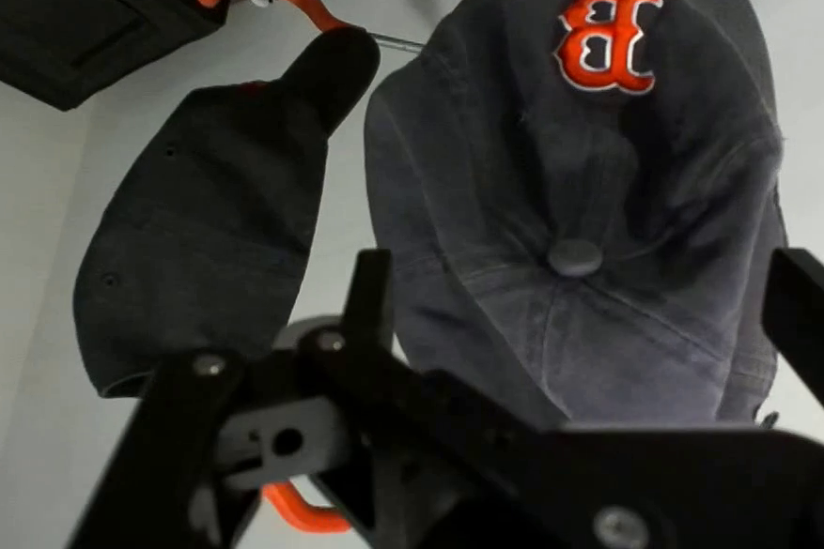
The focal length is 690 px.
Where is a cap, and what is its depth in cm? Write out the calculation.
Pixel: (190, 275)
Endpoints: (127, 175), (311, 240)
Size in the image = sqrt((311 - 127)^2 + (240 - 175)^2) = 195 px
Real size: about 9.7 cm
Depth = focal length * real size / size in the image = 690 * 9.7 / 195 = 34.3 cm
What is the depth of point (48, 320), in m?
1.370
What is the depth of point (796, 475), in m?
0.087
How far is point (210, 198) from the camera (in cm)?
35.3
